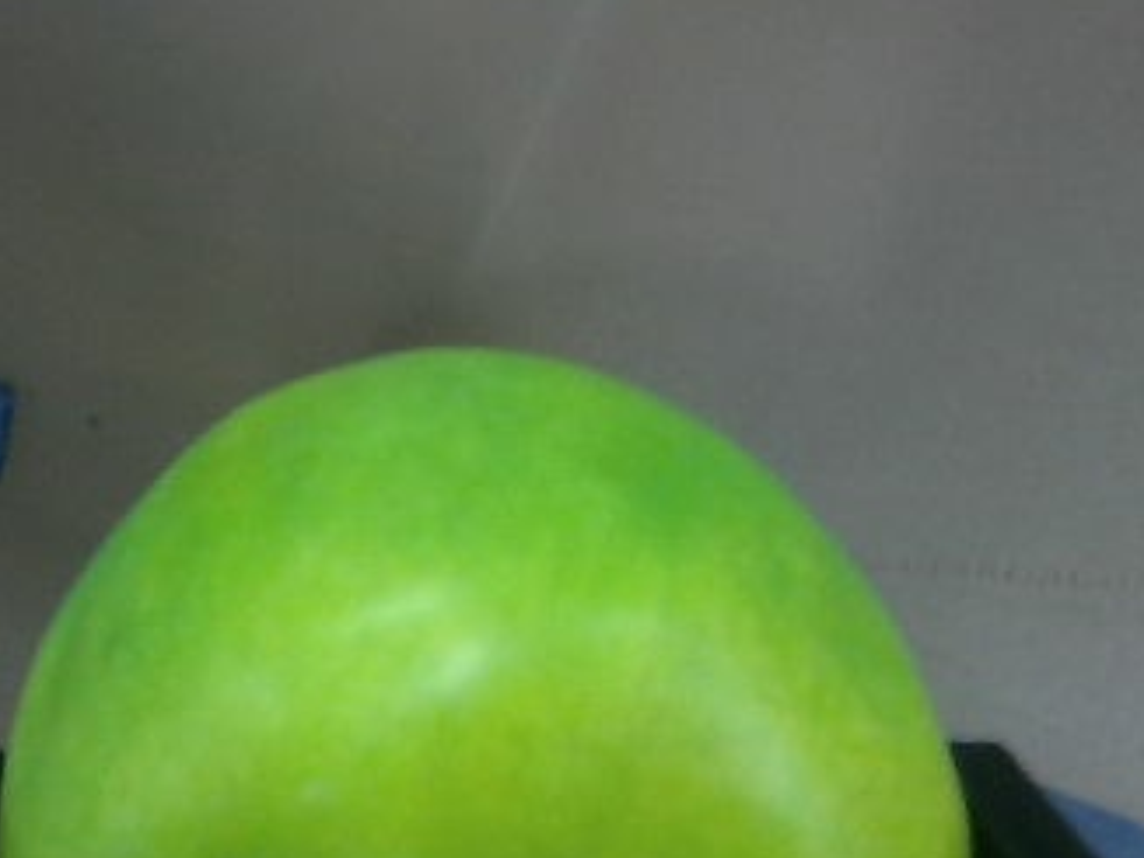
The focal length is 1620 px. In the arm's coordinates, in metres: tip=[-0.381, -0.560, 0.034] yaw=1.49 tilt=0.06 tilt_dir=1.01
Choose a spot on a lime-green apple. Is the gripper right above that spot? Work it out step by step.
Lime-green apple: pixel (467, 712)
Going straight down, the gripper lands at: (457, 795)
Error right in the image ≈ -0.003 m
Error up in the image ≈ 0.023 m
Image right, in the arm's axes = (cos(yaw), sin(yaw)) = (cos(1.49), sin(1.49)) = (0.081, 0.997)
Image up, in the arm's axes = (-sin(yaw), cos(yaw)) = (-0.997, 0.081)
Move = error right * image right + error up * image up = -0.003 * (0.081, 0.997) + 0.023 * (-0.997, 0.081) = (-0.023, -0.001) m
Target = tip + move = (-0.381, -0.560) + (-0.023, -0.001) = (-0.404, -0.561) m
Distance to move = sqrt((-0.023)^2 + (-0.001)^2) = 0.023 m
Lined up (within 0.02 m)? 0.023 >= 0.02, so no
